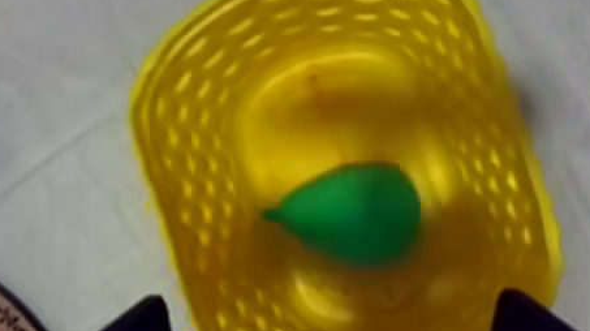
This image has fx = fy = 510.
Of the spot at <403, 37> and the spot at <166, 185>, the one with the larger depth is the spot at <403, 37>.
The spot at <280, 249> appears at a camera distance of thirty-two centimetres.
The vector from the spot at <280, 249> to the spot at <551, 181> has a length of eighteen centimetres.
